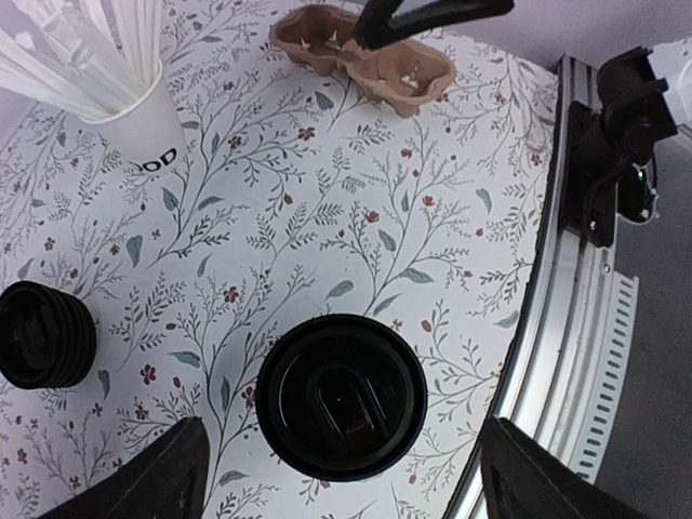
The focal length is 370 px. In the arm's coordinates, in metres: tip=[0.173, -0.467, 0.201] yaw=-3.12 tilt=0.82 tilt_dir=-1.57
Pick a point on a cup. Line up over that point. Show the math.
Cup: at (342, 391)
Where the gripper would land: (341, 421)
Error right in the picture ≈ 0.001 m
Error up in the picture ≈ 0.015 m
Picture right, in the arm's axes = (cos(yaw), sin(yaw)) = (cos(-3.12), sin(-3.12)) = (-1.000, -0.022)
Picture up, in the arm's axes = (-sin(yaw), cos(yaw)) = (0.022, -1.000)
Move = error right × picture right + error up × picture up = 0.001 × (-1.000, -0.022) + 0.015 × (0.022, -1.000) = (-0.001, -0.015) m
Target = tip + move = (0.173, -0.467) + (-0.001, -0.015) = (0.172, -0.482) m
Length of the move = √((-0.001)² + (-0.015)²) = 0.015 m
Lined up before moving (within 0.02 m)? 0.015 < 0.02, so yes
